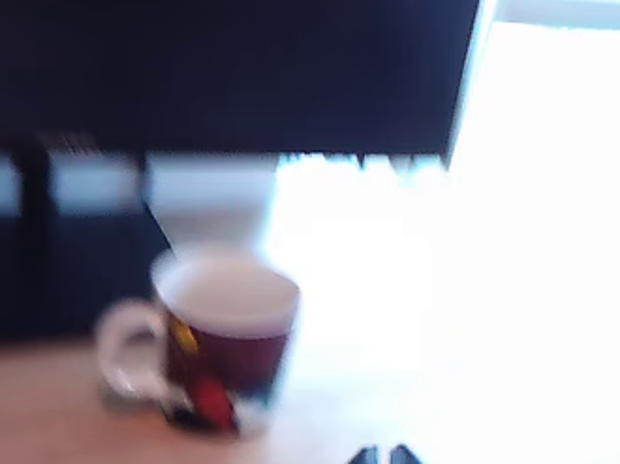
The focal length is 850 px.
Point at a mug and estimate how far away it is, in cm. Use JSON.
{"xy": [243, 325], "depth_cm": 43.0}
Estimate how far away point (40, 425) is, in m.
0.447
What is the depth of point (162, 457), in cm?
44.4
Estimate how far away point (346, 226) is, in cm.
74.0
